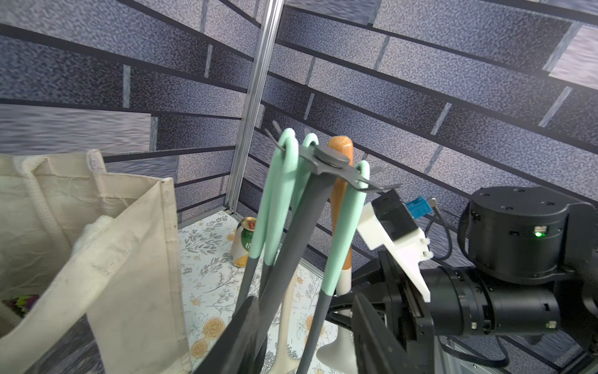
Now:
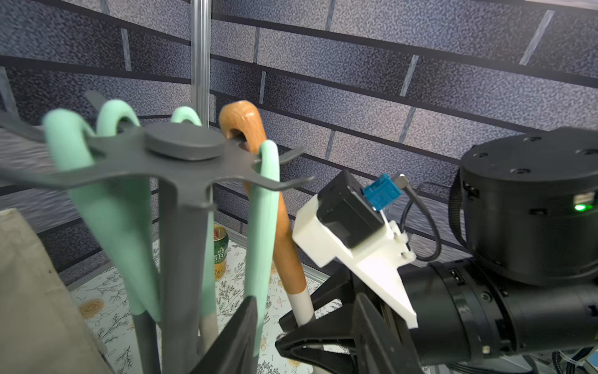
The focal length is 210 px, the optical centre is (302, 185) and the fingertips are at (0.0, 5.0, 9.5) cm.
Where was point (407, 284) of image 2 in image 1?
[424, 276]
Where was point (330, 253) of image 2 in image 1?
[379, 241]
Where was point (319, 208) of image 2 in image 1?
[375, 210]
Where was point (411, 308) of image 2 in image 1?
[427, 288]
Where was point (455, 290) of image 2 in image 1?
[457, 284]
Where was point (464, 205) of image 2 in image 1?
[470, 225]
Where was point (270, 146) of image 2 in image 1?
[365, 165]
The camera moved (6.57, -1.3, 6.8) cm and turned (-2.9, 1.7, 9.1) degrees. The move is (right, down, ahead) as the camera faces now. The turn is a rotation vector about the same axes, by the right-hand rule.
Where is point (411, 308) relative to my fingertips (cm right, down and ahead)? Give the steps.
Match in image 1: (427, 288)
Lens distortion: small
With the camera's turn undone = (427, 288) rotated by (2.9, -1.7, -9.1) degrees = (430, 254)
Parallax in y = 254 - 308 = -54 px
Pixels from centre = 254 - 185 = 69 px
Depth = (focal length * move down - pixels from centre * move ahead) / parallax = (210 * (-1.3) - 69 * 6.8) / (-54) = (-273 - 469.2) / (-54) = -742.2 / (-54) = 13.7 cm
Right of the camera ≈ 7.2 cm
Down from the camera ≈ 7.5 cm
Offset = (right, down, depth) - fingertips = (7.2, 7.5, 13.7) - (0.0, 5.0, 9.5) = (7.2, 2.5, 4.2) cm
Between the fingers? no
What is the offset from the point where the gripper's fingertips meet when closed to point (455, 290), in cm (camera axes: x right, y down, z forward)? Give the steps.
Match in image 1: (457, 284)
Lens distortion: small, but non-square pixels can throw off triangulation
Estimated depth ≈ 13.5 cm
Right of the camera ≈ 9.9 cm
Down from the camera ≈ 6.3 cm
Offset = (right, down, depth) - fingertips = (9.9, 6.3, 13.5) - (0.0, 5.0, 9.5) = (9.9, 1.3, 4.0) cm
Between the fingers? no
